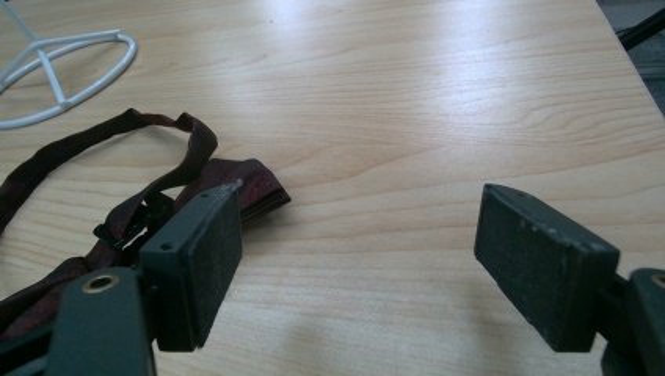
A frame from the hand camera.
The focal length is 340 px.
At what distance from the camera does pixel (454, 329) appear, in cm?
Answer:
10.9 centimetres.
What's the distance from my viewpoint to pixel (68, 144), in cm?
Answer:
21.8 centimetres.
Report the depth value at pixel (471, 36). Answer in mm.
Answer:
212 millimetres.
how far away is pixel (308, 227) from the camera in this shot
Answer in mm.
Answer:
145 millimetres.
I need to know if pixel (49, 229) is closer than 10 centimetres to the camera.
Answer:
No.
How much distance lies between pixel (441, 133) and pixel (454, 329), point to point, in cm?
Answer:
9.2 centimetres.
